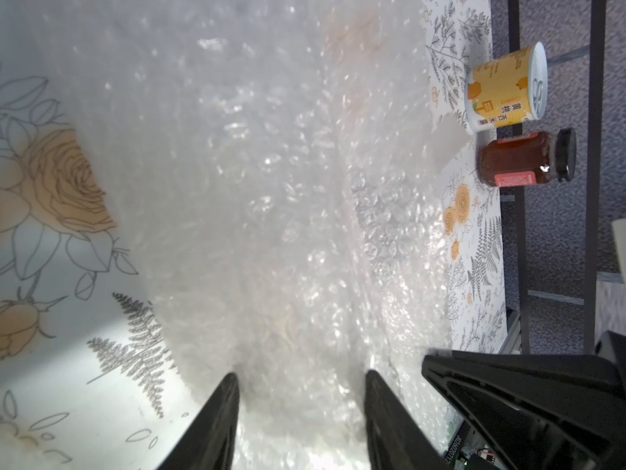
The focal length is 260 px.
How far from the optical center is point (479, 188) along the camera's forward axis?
1.237 feet

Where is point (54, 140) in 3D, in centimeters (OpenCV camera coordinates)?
(-9.7, -3.3, 9.2)

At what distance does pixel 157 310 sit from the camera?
0.387 feet

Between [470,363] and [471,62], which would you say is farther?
[471,62]

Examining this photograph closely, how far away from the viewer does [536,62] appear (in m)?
0.30

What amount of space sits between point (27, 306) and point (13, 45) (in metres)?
0.09

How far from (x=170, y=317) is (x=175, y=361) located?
0.071 ft

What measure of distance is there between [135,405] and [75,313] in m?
0.05

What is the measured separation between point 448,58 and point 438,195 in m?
0.14

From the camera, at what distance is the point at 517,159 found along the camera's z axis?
333mm

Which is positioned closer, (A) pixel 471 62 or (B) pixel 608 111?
(A) pixel 471 62

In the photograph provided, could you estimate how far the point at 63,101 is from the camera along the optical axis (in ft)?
0.31

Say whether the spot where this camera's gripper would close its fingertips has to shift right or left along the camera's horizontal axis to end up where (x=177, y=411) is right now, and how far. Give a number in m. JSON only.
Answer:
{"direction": "left", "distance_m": 0.061}

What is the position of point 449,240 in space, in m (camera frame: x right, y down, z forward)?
(0.160, 0.006, 0.323)

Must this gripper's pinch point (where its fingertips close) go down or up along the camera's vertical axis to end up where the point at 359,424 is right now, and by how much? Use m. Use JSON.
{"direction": "down", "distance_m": 0.033}

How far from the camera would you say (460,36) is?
1.036 feet

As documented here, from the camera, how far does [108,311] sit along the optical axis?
106 mm

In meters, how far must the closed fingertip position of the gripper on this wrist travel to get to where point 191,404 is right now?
0.07

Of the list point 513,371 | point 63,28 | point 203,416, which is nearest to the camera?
point 203,416

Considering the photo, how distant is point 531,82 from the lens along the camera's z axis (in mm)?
289

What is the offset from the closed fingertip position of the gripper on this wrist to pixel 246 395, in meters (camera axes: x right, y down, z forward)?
(-0.026, 0.022, 0.030)

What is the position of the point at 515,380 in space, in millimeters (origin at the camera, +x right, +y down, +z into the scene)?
(105, 71, 145)

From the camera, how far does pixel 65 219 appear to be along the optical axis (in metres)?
0.10

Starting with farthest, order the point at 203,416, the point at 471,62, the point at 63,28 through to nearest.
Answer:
the point at 471,62
the point at 63,28
the point at 203,416

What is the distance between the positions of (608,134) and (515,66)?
21.9 centimetres

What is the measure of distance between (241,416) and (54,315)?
0.291ft

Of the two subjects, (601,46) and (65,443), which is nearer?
(65,443)
